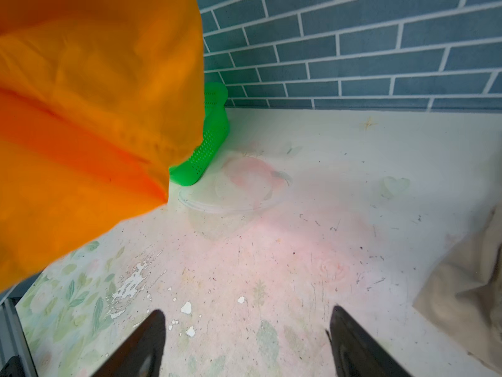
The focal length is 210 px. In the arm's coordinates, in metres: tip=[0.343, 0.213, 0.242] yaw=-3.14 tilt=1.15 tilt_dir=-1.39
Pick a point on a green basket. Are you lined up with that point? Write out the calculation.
Green basket: at (185, 174)
Spot straight below the gripper: (311, 350)
Gap right in the image ≈ -0.210 m
Gap up in the image ≈ 0.307 m
Image right, in the arm's axes = (cos(yaw), sin(yaw)) = (cos(-3.14), sin(-3.14)) = (-1.000, -0.002)
Image up, in the arm's axes = (-sin(yaw), cos(yaw)) = (0.002, -1.000)
Move = gap right × image right + gap up × image up = -0.210 × (-1.000, -0.002) + 0.307 × (0.002, -1.000) = (0.211, -0.307) m
Goal = tip + move = (0.343, 0.213) + (0.211, -0.307) = (0.554, -0.094) m
Distance to move = √(0.211² + (-0.307)²) = 0.373 m
Lined up (within 0.02 m)? 0.373 ≥ 0.02, so no
